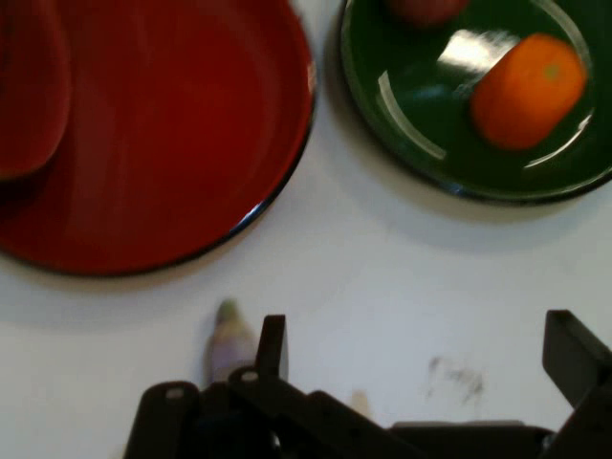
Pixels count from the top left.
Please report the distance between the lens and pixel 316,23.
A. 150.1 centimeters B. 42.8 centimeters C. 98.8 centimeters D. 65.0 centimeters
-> B.
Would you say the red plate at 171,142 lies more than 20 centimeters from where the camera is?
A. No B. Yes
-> B.
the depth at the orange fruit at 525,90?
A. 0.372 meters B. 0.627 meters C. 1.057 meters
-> A.
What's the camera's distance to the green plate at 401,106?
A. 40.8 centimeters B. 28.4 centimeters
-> A.
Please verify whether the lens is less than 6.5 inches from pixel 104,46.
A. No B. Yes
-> A.
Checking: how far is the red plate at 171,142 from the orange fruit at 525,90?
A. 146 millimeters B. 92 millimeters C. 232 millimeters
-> C.
